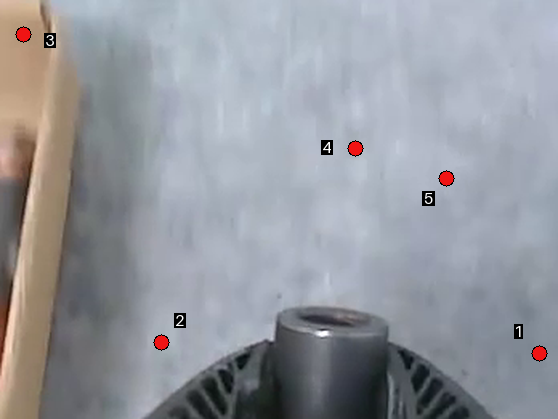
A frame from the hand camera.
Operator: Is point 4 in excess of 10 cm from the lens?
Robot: yes
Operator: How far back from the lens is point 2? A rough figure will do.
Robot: The camera is separated from point 2 by 20 cm.
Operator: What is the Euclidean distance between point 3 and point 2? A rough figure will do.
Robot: The straight-line distance between point 3 and point 2 is 9 cm.
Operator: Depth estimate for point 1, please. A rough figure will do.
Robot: Along the camera's viewing axis, point 1 is 20 cm out.
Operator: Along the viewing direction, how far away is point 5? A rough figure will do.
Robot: The camera's distance to point 5 comes out to 22 cm.
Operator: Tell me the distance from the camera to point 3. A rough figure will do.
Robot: The z-distance from the camera to point 3 is 22 cm.
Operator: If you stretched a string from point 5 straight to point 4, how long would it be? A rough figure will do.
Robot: The straight-line distance between point 5 and point 4 is 3 cm.
